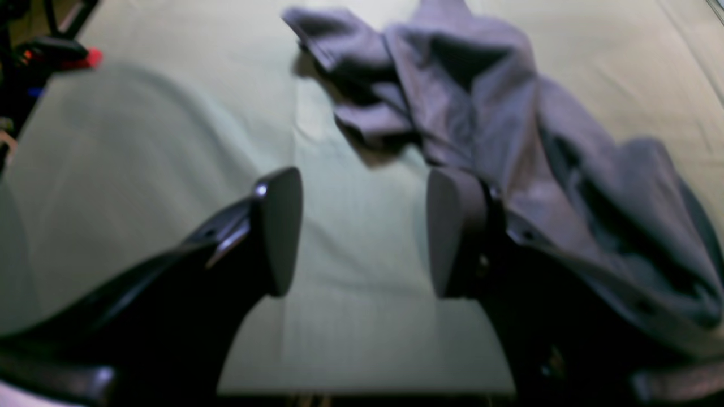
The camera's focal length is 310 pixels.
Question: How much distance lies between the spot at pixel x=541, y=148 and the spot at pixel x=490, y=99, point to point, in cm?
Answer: 6.6

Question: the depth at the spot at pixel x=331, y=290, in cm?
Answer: 25.3

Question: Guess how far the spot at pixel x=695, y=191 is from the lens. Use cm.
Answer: 28.3

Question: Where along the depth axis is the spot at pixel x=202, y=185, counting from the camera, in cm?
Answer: 30.6

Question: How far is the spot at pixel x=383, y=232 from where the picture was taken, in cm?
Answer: 27.4

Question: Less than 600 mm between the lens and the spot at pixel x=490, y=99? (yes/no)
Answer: Yes

